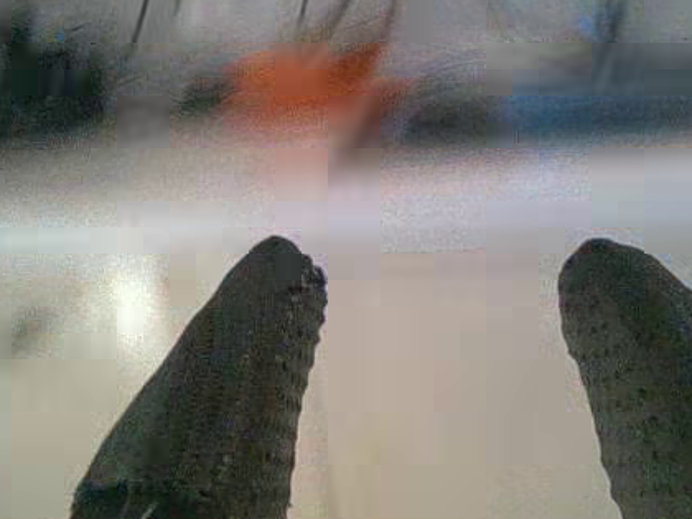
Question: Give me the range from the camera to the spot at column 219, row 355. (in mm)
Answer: 75 millimeters

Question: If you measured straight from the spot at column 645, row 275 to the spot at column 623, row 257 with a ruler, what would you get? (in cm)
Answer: 0.7 centimeters

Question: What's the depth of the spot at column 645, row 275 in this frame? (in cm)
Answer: 8.5 centimeters

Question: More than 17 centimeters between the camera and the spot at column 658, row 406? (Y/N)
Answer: N

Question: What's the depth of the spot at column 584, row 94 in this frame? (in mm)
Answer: 771 millimeters

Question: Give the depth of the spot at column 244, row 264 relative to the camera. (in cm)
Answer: 9.6 centimeters

